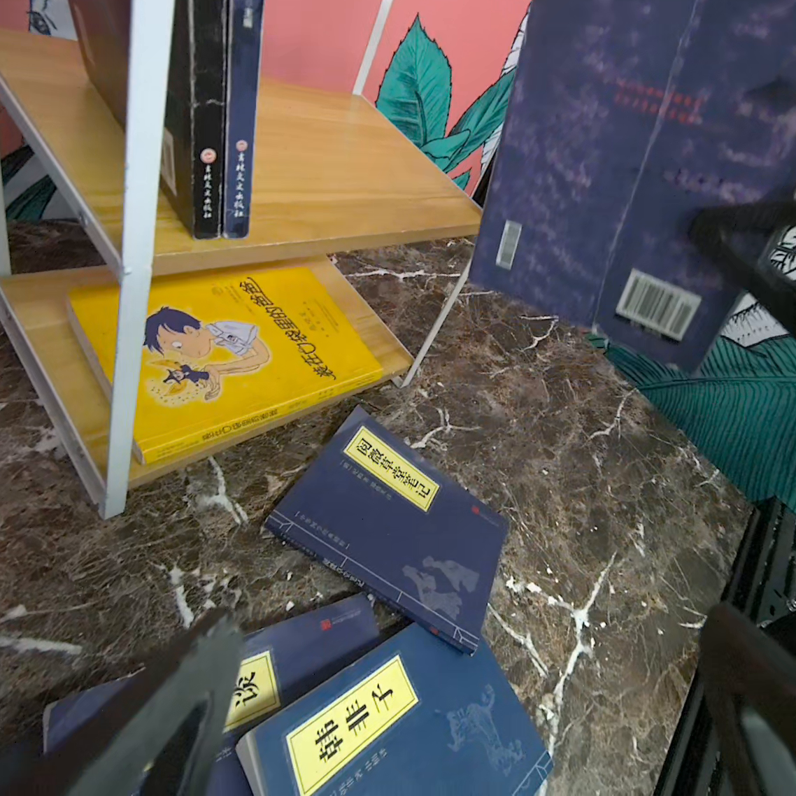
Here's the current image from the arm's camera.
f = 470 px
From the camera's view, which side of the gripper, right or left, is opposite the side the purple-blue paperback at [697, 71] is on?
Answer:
left
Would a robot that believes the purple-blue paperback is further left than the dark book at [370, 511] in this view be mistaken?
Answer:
yes
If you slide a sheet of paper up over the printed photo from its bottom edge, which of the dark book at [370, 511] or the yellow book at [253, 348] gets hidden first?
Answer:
the dark book
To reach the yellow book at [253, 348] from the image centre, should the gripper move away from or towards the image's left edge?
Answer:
towards
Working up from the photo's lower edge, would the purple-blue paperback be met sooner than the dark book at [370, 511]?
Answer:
no
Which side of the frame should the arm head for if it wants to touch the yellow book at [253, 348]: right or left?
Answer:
left
